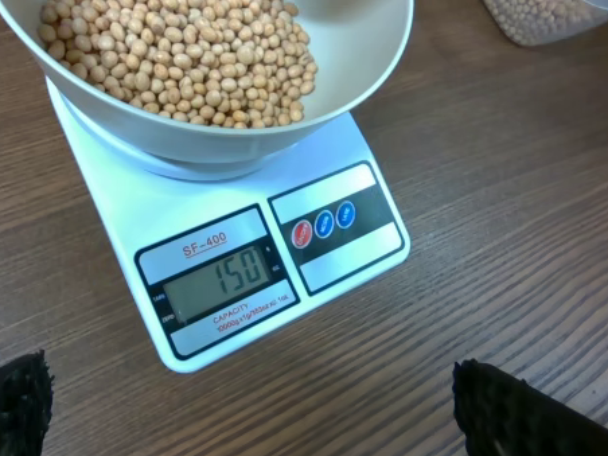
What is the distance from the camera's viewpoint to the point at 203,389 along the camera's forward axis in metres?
0.21

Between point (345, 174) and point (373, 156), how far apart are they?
4.6cm

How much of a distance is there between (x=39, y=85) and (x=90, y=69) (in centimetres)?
7.7

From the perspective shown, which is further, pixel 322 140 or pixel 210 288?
pixel 322 140

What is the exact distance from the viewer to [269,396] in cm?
22.2

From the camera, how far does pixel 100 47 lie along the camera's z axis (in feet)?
0.58

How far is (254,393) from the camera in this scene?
0.723ft

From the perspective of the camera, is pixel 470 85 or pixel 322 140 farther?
pixel 470 85

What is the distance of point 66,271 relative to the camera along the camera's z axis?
0.674 feet

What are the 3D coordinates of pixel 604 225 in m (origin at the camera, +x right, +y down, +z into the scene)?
(0.218, -0.002, 0.337)

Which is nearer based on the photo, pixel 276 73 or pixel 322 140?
pixel 276 73

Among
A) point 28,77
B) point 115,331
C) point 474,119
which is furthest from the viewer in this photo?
point 474,119

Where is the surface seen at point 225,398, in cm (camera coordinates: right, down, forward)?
(-3.9, 8.5, 21.5)

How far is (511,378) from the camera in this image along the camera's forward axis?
0.284 ft

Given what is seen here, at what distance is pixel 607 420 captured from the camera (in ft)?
0.95

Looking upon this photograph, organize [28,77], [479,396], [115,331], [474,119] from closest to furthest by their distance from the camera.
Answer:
[479,396] < [115,331] < [28,77] < [474,119]

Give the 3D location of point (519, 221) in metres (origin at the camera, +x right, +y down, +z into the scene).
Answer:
(0.146, -0.005, 0.311)

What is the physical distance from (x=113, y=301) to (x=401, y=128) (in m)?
0.21

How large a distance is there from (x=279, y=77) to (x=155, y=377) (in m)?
0.16

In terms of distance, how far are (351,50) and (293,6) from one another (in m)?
0.06

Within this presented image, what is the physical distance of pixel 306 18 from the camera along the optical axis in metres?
0.24

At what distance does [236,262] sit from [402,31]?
0.13m

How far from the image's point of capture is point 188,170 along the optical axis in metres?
0.20
